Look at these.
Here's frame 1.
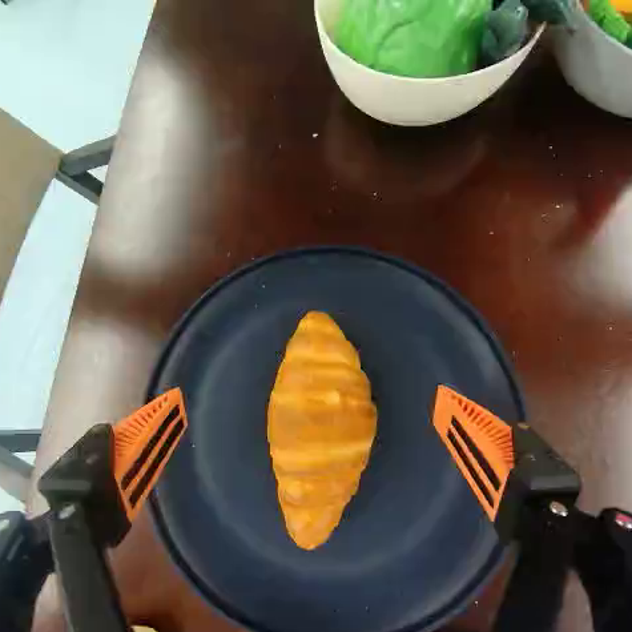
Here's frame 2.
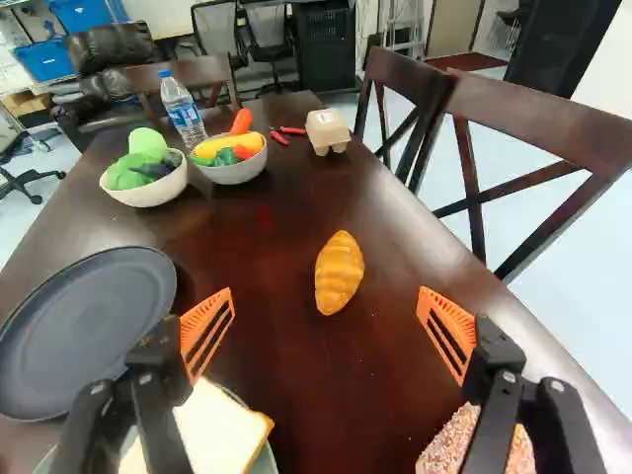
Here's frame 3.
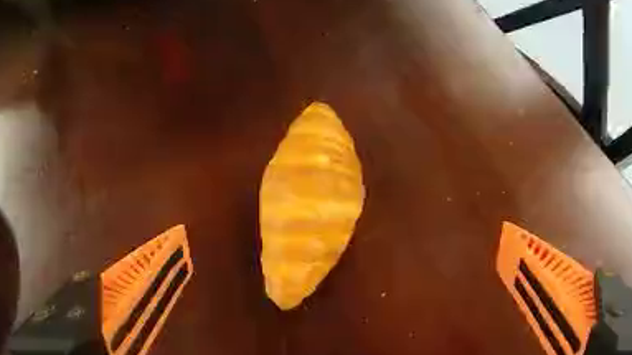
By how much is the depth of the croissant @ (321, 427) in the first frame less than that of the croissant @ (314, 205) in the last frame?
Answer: 0.061m
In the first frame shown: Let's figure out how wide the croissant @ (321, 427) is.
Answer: 0.065m
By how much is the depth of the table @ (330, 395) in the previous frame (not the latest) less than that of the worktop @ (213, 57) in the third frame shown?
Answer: 0.100m
